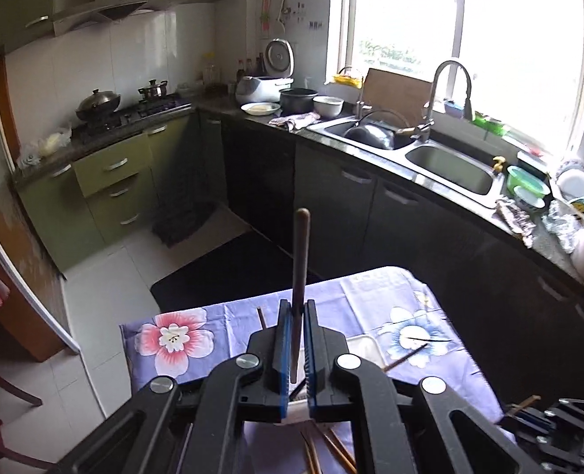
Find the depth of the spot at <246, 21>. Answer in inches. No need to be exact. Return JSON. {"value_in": 60}
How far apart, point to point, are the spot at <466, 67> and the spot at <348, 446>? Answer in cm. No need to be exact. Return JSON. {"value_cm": 120}
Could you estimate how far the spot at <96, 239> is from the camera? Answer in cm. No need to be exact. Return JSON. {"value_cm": 149}
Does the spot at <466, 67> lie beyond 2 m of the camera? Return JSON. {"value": false}
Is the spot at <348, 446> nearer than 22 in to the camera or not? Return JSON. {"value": true}
